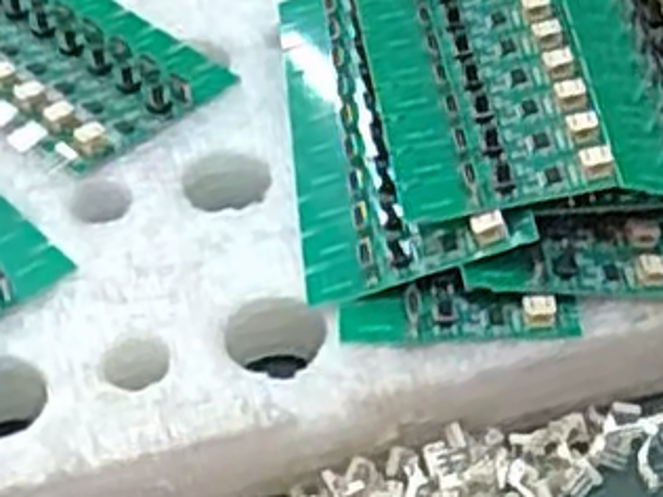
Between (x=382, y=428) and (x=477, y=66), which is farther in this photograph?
(x=477, y=66)

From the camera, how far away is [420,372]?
325 millimetres

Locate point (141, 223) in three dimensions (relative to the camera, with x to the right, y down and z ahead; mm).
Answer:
(-52, -7, 365)

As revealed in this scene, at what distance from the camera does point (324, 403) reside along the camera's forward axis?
32.1 cm

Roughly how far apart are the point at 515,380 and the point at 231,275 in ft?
0.266

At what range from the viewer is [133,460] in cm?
30.9

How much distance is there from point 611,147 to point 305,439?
4.29 inches

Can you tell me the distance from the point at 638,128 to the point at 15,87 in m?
0.186

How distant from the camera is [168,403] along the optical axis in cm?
32.1

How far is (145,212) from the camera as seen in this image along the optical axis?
0.368m

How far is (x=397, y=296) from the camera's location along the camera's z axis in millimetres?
335

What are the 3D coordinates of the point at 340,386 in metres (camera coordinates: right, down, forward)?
(0.003, 0.035, 0.323)

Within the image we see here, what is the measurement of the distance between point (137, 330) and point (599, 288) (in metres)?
0.120

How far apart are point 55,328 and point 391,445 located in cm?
9.1

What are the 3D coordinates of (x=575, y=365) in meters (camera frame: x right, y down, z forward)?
(0.064, 0.031, 0.332)

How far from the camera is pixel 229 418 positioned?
0.315 m

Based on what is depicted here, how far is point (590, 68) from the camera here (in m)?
0.359

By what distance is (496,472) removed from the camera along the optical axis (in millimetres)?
327

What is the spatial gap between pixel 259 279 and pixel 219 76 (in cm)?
8.8

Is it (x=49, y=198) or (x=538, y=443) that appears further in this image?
(x=49, y=198)
